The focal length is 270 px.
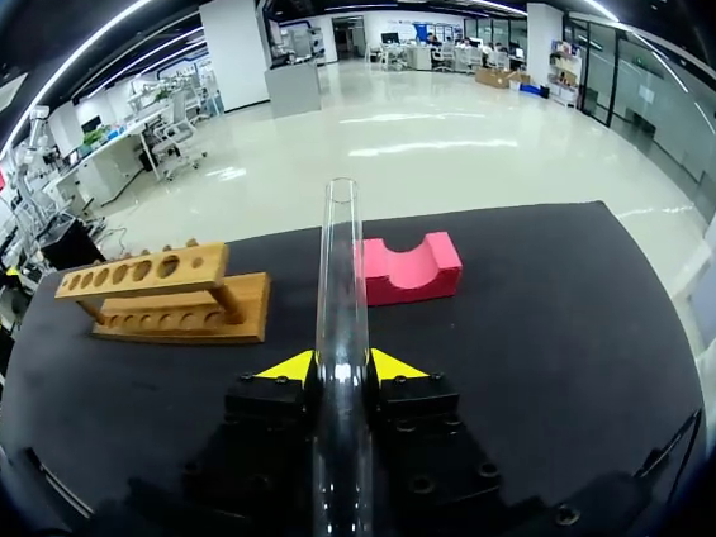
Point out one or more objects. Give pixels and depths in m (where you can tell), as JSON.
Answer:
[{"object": "pink block", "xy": [413, 270], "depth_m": 0.219}, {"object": "glass test tube", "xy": [340, 341]}, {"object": "wooden rack", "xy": [164, 293], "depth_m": 0.150}]

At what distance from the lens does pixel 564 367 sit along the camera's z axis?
0.164m

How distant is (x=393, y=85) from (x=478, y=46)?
305.8 centimetres

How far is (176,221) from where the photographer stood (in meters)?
1.755

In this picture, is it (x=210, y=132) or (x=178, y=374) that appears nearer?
(x=178, y=374)

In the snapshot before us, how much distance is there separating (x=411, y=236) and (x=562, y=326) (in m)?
0.182

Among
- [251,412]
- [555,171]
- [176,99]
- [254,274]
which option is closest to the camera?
[251,412]

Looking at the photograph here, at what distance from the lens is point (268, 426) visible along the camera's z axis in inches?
2.56

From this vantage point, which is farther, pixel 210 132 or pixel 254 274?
pixel 210 132

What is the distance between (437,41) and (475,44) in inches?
37.43

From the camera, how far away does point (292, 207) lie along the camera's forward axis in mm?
1725

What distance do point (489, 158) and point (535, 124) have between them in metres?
1.793

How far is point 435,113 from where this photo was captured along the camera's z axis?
111.11 inches

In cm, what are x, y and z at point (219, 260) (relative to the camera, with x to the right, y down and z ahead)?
(-8.8, -0.5, 15.6)

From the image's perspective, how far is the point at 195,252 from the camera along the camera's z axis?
161 millimetres

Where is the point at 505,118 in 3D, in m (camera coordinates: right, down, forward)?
(2.001, -1.986, 2.790)

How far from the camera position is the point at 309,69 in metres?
2.712

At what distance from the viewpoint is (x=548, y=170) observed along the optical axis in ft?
6.259
